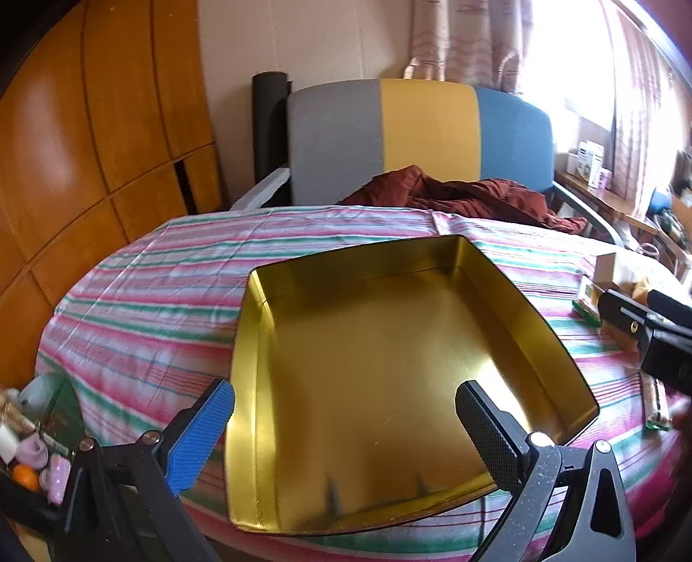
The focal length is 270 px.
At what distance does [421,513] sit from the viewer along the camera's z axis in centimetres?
13.3

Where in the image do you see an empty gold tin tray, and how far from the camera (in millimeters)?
(555, 343), 183 millimeters

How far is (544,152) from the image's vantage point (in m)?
0.747

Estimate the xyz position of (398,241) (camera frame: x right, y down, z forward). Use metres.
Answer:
(0.068, -0.076, 0.321)

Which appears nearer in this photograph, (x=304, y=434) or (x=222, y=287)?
(x=304, y=434)

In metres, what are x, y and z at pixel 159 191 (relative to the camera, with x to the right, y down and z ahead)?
(-0.756, -0.455, 0.826)

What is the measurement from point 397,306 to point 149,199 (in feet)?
3.406

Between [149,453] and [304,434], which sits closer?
[149,453]

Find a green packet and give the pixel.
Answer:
[658,402]

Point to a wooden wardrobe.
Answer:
[87,130]

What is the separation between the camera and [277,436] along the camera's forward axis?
20.3 cm

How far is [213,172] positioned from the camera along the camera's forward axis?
1.168 m

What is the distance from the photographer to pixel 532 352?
21.8 cm

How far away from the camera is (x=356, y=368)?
25.0 cm

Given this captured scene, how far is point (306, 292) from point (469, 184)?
549 millimetres

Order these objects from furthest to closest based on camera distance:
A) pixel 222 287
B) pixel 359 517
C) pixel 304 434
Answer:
pixel 222 287
pixel 304 434
pixel 359 517

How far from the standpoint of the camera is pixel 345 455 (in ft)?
0.613

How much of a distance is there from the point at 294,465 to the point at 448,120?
3.649 feet

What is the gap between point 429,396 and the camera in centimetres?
21.9

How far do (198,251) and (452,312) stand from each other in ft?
1.555

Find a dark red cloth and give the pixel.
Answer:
(467, 190)
